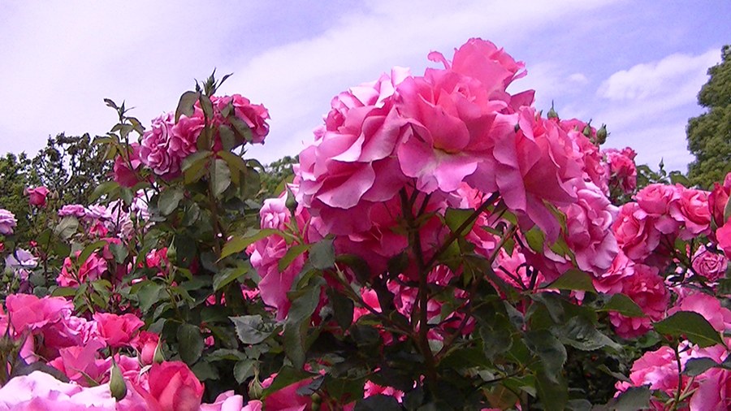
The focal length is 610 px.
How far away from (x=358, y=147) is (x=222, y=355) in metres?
0.87

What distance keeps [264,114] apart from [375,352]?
4.46 feet

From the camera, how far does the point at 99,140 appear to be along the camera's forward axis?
216 centimetres

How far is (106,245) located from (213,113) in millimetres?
981

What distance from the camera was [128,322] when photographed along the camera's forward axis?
1379mm

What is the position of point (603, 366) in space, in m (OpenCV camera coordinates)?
(0.54, 0.37, 1.38)

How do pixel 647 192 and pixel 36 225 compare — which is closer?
pixel 647 192

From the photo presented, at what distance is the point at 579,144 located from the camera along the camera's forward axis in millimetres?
1753

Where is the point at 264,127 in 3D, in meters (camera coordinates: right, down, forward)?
(-0.35, -0.27, 2.10)

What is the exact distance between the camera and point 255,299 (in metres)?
2.05

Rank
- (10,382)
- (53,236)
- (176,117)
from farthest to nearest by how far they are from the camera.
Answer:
(53,236)
(176,117)
(10,382)

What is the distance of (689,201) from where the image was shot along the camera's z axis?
1.86 metres

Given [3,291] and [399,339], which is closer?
[399,339]

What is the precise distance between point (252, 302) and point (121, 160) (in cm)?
75

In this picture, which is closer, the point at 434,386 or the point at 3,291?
the point at 434,386

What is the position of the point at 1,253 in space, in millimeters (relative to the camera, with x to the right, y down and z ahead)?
(-2344, 311, 3906)

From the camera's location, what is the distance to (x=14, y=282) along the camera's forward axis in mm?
2990

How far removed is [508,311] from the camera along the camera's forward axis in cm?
83

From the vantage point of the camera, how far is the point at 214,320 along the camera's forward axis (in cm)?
179

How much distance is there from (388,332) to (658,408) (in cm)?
58

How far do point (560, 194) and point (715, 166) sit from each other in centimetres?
1493

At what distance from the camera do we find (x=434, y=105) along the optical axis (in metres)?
0.72

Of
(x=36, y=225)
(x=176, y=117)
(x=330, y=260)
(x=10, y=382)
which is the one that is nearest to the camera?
(x=10, y=382)
